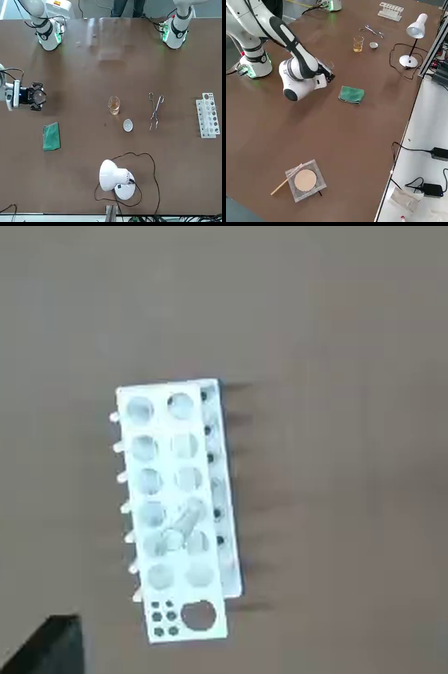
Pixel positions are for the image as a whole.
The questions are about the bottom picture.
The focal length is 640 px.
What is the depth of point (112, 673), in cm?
66.1
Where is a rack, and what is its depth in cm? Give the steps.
Location: (176, 510)
Edges: (164, 383), (191, 639)
Size in pixels = sqrt((191 - 164)^2 + (639 - 383)^2) = 257 px
Physical size ≈ 22.4 cm
Distance from the camera = focal length * physical size / size in pixels = 640 * 22.4 / 257 = 55.8 cm
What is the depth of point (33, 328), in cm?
62.1
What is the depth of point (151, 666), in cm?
65.9
